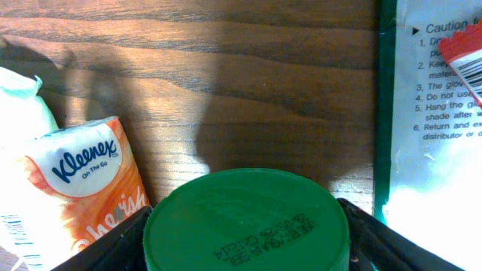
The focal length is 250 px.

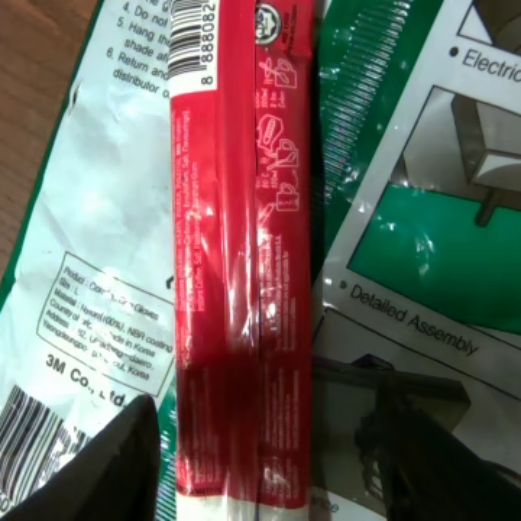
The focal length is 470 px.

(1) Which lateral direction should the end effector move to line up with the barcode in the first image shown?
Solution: left
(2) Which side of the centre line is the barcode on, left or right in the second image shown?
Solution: left
